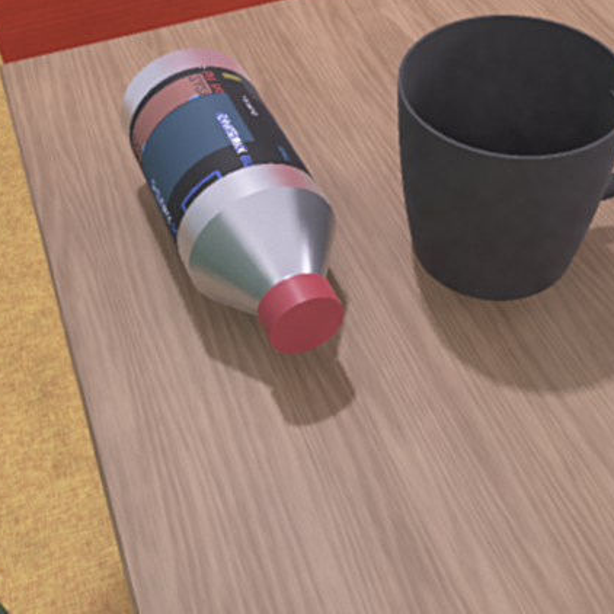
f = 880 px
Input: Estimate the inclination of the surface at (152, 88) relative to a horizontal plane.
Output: 32 degrees
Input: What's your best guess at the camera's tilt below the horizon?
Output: 51 degrees
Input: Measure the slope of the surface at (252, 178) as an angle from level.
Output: 2 degrees
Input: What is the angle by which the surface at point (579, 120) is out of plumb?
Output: 5 degrees
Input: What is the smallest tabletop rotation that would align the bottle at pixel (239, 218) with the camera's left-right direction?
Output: 67 degrees
